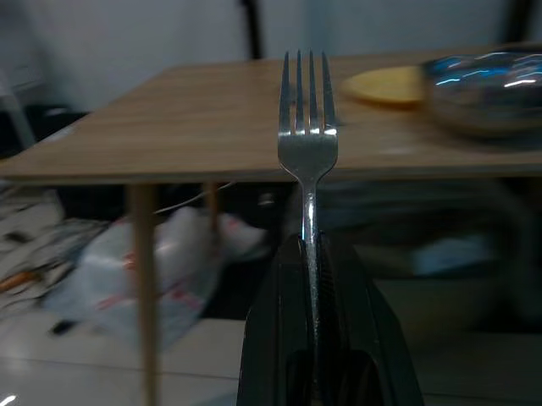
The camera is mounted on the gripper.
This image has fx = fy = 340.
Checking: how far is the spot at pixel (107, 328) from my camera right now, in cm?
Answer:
~93.2 cm
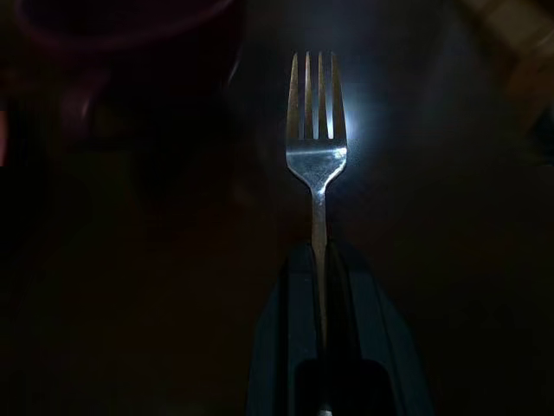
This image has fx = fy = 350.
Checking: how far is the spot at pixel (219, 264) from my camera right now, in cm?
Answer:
~14.6 cm
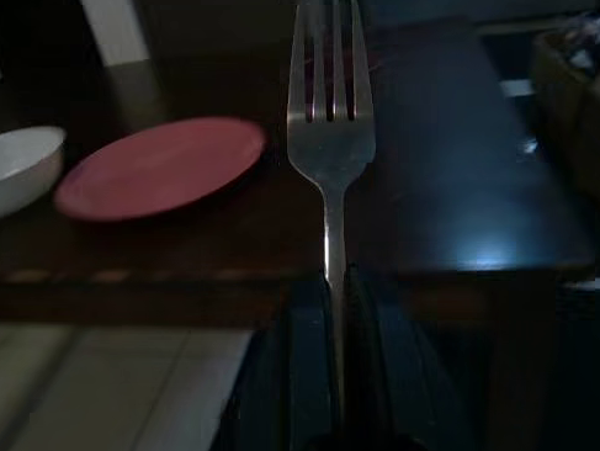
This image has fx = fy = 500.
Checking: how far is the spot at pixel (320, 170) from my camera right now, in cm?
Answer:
~12.4 cm
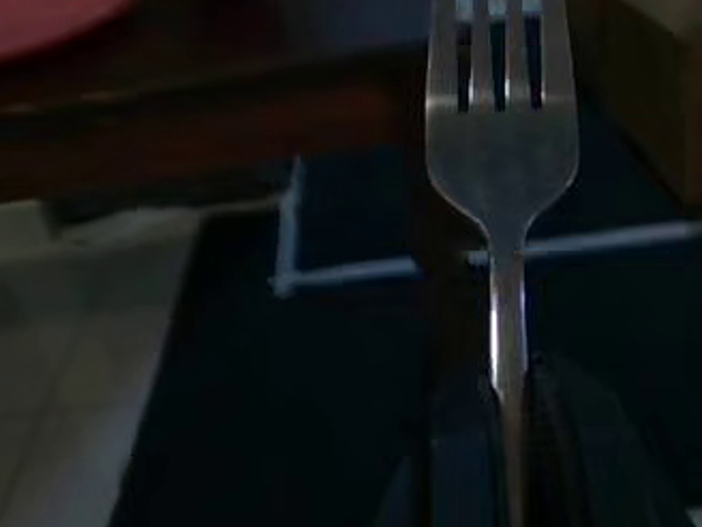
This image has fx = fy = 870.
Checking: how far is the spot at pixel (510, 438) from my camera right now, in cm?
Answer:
~9.0 cm
